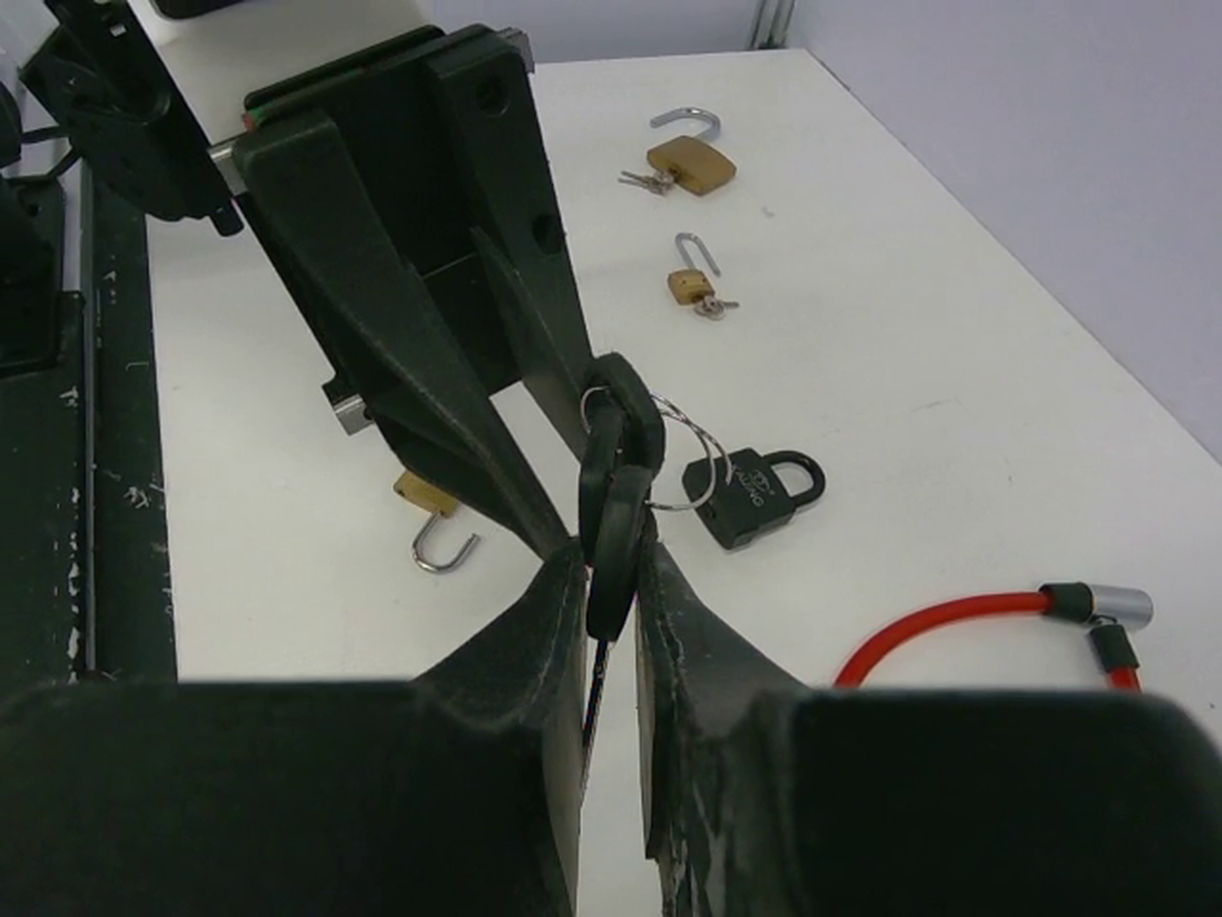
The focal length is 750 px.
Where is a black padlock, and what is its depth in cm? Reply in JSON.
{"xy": [753, 505], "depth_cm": 44.0}
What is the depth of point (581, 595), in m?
0.121
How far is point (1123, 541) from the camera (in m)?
0.494
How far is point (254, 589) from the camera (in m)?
0.397
